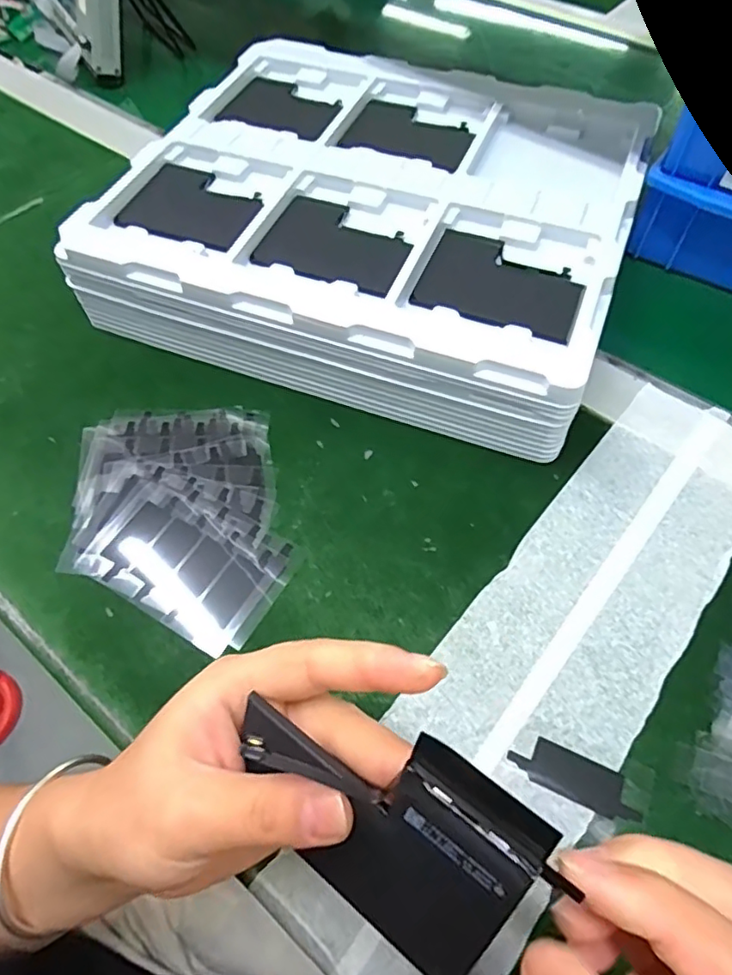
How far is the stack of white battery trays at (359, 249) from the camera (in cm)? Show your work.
Opposite edges: (60, 226), (590, 378)
Actual size ≈ 37.9 cm
Size in the image = √((590 - 60)² + (378 - 226)²) = 551 px
Focal length ≈ 580 px
Distance = focal length · actual size / size in the image = 580 · 37.9 / 551 = 39.9 cm
